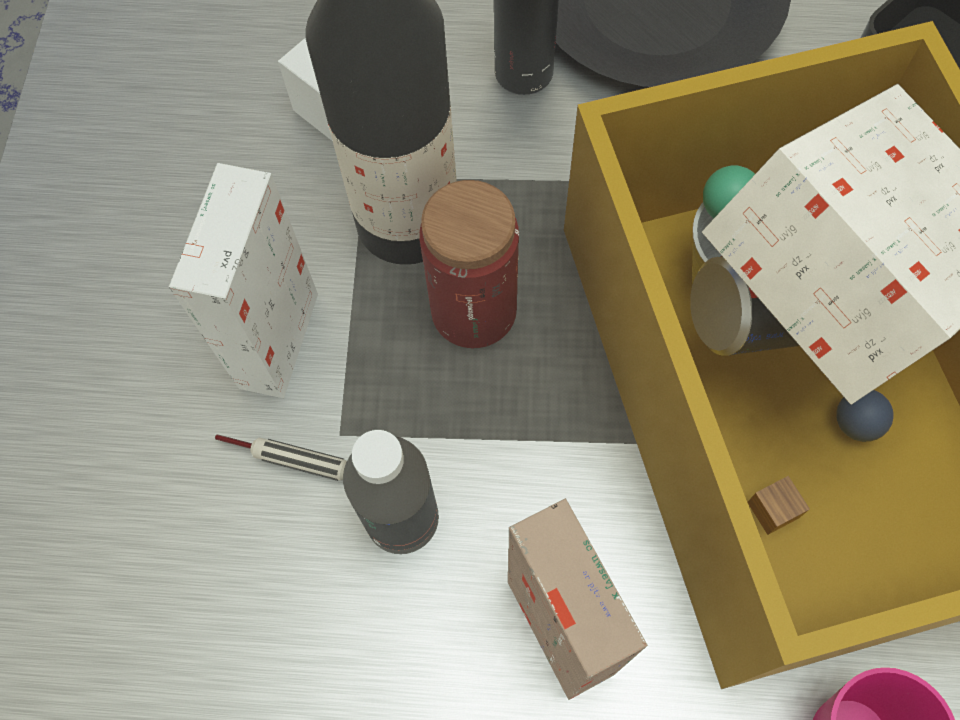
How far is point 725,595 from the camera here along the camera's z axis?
2.032 feet

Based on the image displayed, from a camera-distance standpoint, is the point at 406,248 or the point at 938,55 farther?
the point at 406,248

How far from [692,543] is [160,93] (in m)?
0.609

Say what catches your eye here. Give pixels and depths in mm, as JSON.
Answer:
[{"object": "block", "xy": [778, 505], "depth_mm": 711}, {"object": "screwdriver", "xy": [292, 457], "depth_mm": 748}]

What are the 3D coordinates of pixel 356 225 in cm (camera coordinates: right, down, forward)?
(-10.1, -11.0, 81.6)

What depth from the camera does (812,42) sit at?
0.905 meters

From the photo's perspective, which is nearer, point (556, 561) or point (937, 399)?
point (556, 561)

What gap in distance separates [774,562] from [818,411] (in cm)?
12.5

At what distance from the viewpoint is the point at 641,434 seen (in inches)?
29.08

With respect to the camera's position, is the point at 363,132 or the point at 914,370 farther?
the point at 914,370

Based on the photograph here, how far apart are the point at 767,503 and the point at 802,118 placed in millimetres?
289

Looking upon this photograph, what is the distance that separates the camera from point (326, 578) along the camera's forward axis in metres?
0.729

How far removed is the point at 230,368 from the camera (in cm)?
74.4

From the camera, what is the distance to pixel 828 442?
2.483 feet

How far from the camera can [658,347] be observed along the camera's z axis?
62.9cm

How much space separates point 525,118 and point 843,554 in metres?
0.448

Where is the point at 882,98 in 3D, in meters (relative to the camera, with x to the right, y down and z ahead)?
(0.252, -0.163, 0.623)

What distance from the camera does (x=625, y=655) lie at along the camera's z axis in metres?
0.532
